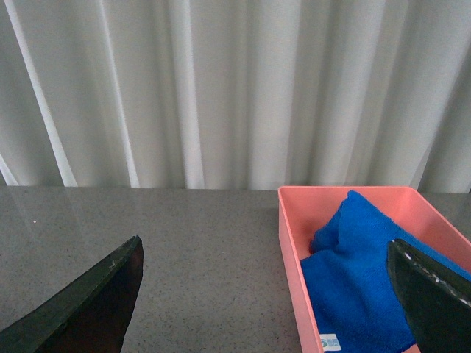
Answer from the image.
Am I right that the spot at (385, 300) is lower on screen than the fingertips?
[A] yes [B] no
[A] yes
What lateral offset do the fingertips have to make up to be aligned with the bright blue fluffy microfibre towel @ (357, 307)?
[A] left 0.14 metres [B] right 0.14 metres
[B] right 0.14 metres
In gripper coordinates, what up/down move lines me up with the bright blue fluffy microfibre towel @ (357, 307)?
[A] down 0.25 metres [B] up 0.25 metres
[A] down 0.25 metres
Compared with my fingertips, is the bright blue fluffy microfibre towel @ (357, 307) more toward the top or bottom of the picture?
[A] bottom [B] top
[A] bottom
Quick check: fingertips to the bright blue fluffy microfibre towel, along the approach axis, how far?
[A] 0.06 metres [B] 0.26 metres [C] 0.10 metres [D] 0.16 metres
[D] 0.16 metres
